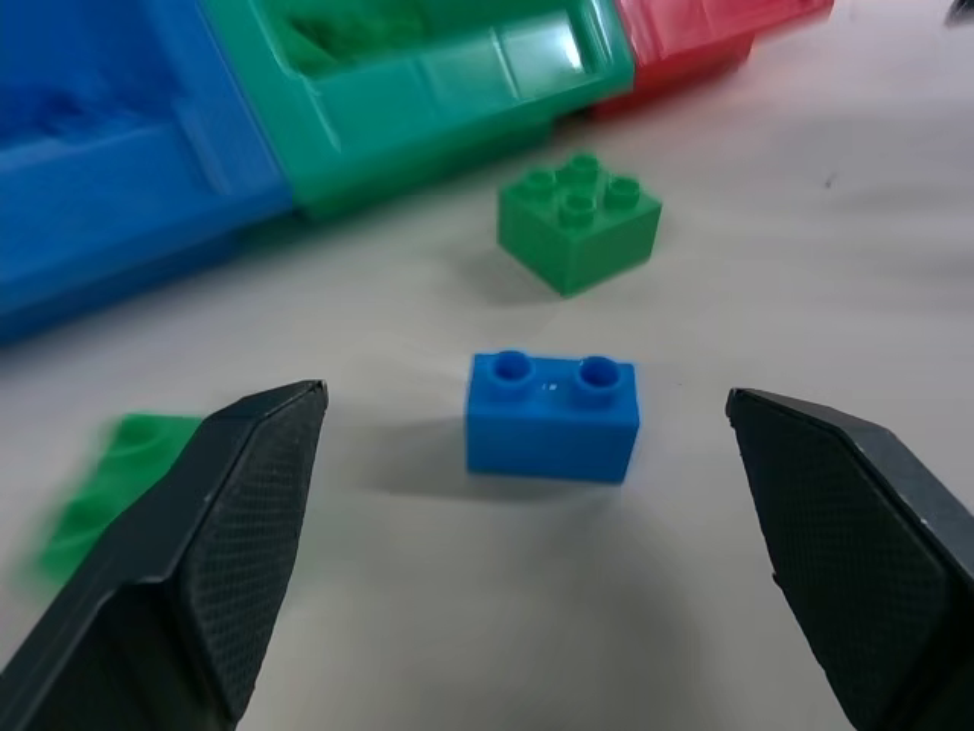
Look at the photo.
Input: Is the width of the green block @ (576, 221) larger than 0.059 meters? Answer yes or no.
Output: No.
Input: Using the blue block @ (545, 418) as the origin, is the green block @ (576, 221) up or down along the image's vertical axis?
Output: Up.
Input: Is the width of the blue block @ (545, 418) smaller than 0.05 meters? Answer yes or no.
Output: Yes.
